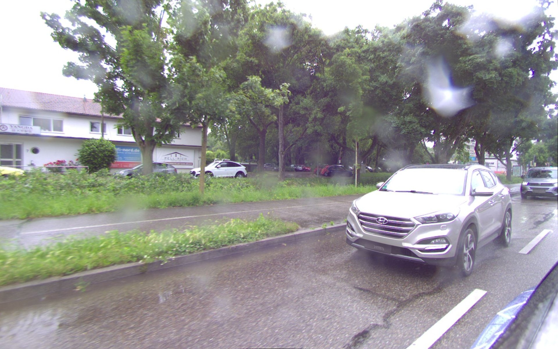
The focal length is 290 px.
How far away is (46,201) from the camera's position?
8.44 meters

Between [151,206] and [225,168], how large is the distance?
1382 cm

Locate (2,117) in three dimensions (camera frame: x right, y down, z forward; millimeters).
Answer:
(-26884, -5064, 28412)

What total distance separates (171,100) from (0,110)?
28522mm

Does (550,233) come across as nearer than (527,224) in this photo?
Yes

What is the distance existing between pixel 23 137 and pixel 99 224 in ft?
74.3

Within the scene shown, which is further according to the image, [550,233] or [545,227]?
[545,227]

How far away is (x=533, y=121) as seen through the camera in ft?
87.9

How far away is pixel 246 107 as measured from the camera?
28.6 feet

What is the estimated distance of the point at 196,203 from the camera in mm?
9337

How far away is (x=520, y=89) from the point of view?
18916mm

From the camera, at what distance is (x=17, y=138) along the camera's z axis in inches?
875

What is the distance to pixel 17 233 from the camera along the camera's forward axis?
5.46 meters

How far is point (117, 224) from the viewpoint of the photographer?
21.2 feet

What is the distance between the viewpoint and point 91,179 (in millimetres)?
14470

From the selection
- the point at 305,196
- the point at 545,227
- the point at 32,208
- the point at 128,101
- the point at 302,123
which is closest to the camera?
the point at 32,208

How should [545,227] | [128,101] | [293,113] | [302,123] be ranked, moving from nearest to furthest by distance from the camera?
[545,227]
[128,101]
[302,123]
[293,113]

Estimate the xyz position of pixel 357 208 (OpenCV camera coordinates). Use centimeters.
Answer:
(147, 64, 512)

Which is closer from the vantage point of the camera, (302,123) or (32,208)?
(32,208)

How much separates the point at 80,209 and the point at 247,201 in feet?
16.7

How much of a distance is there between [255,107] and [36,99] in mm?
35480

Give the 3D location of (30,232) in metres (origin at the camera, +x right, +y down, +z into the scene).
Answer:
(-4.69, 1.14, 5.54)

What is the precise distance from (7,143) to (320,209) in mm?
25479
